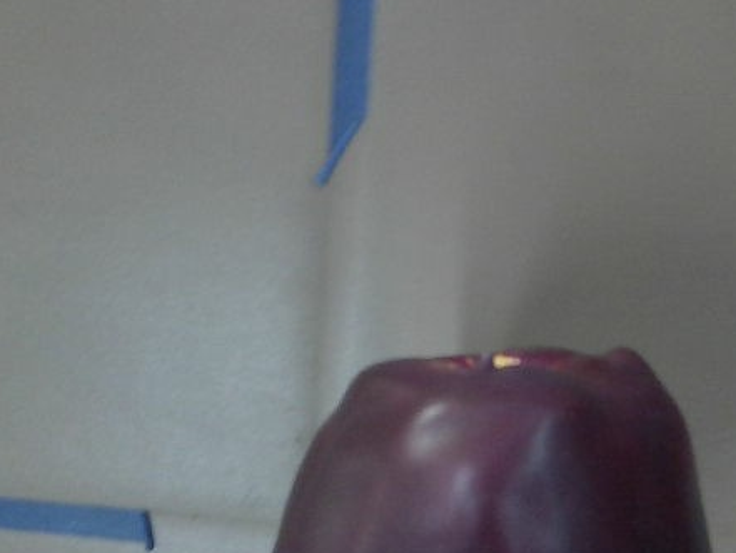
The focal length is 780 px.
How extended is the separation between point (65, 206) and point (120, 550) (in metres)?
0.100

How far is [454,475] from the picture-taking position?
0.110 m

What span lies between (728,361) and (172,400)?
0.149m

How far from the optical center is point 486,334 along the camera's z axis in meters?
0.201

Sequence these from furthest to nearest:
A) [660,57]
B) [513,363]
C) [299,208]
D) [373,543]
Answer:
[299,208] > [660,57] > [513,363] > [373,543]

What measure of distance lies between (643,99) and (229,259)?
0.375 ft

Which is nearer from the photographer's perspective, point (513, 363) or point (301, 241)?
point (513, 363)

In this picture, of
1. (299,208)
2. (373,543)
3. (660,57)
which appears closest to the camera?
(373,543)

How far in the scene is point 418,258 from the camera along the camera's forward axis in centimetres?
20.3

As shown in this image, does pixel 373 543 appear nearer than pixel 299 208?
Yes

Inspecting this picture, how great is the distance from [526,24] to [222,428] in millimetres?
134

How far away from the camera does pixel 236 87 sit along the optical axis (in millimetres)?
208

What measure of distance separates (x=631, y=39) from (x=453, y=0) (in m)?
0.045

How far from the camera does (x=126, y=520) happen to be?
0.738 ft

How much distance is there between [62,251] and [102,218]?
0.051ft

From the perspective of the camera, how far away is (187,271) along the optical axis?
215 mm

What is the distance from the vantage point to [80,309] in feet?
0.730

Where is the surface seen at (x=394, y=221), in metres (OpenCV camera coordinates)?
(0.007, -0.014, 0.203)

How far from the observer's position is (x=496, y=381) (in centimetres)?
12.0

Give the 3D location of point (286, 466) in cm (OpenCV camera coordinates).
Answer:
(-2.3, 5.3, 21.5)

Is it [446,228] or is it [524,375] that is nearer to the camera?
[524,375]

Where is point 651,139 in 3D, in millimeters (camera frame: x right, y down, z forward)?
(70, -34, 189)

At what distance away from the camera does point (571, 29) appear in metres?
0.191
